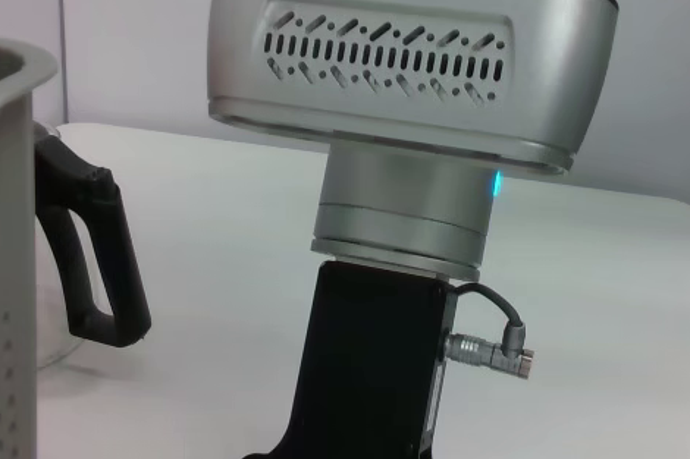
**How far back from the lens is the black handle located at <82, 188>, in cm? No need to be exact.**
42 cm

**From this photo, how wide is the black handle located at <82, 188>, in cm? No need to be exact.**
4 cm

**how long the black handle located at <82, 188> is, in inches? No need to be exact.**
4 in

